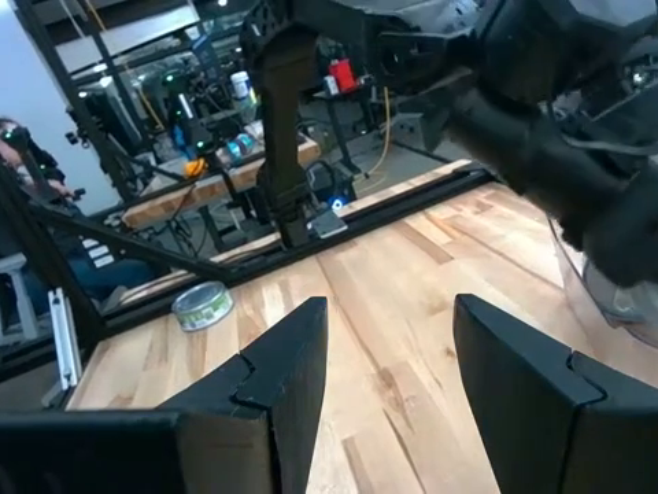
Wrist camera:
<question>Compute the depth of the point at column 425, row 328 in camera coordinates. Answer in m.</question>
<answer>0.480m</answer>
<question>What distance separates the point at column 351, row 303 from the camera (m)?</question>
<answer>0.580m</answer>
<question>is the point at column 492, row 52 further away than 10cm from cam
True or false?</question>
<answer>true</answer>
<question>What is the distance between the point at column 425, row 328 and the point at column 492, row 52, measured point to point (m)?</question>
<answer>0.306m</answer>
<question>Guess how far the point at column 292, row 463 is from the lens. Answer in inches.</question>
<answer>2.9in</answer>
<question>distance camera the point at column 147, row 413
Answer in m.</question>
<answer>0.037m</answer>
